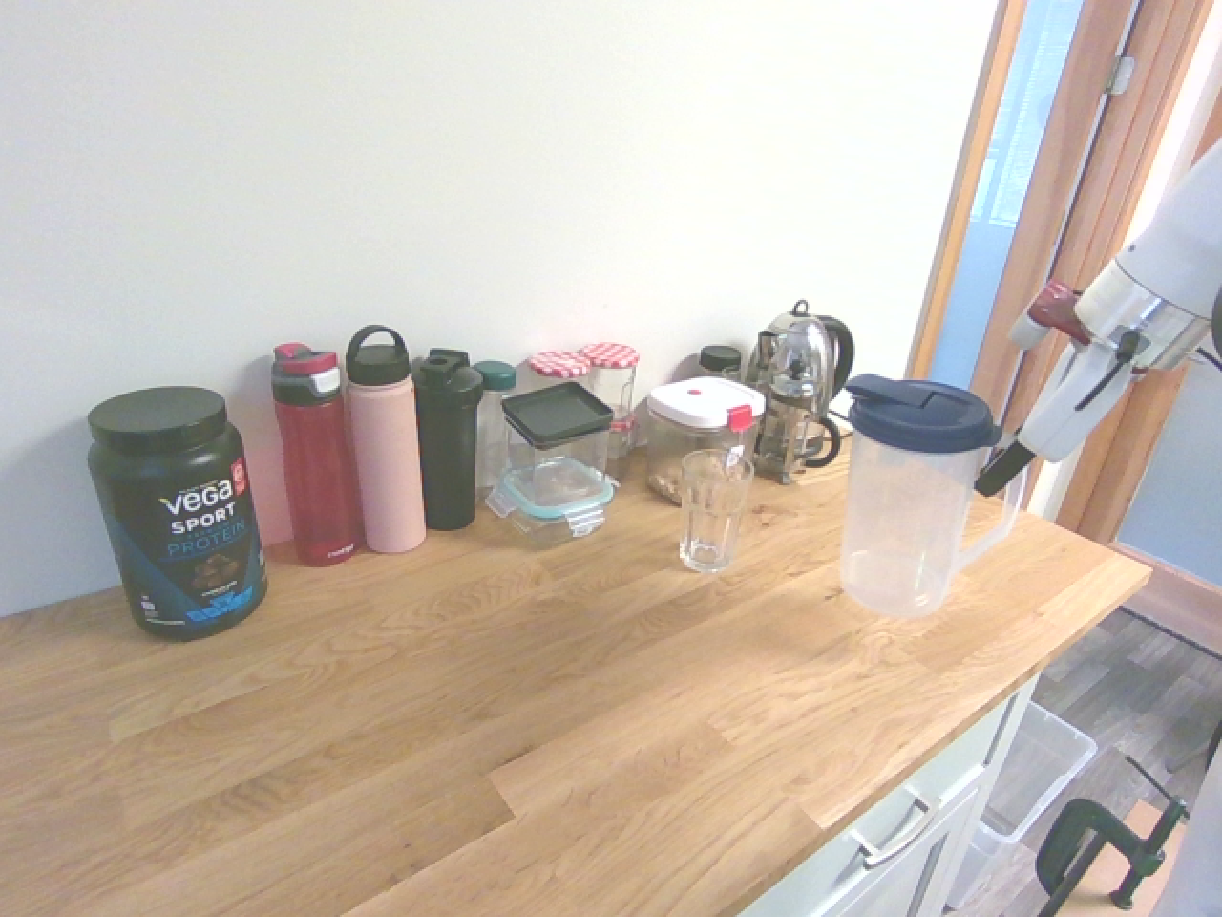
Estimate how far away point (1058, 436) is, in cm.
53.1
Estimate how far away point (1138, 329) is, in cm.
52.3
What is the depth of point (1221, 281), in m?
0.391
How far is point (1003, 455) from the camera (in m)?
0.640
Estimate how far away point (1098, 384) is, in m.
0.500
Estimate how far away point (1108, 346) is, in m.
0.545
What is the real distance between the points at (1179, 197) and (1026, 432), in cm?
18.0
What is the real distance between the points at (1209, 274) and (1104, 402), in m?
0.131
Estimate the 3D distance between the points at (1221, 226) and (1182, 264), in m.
0.024
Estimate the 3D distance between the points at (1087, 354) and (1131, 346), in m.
0.026
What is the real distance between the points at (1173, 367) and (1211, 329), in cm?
15.6
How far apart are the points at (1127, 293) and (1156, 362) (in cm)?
5.4
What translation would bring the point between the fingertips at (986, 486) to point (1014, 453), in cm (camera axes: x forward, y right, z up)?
-4.7, 0.1, 2.9
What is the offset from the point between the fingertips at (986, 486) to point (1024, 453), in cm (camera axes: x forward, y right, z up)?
-5.2, 0.6, 2.9
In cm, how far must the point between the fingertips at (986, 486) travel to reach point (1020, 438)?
14.1
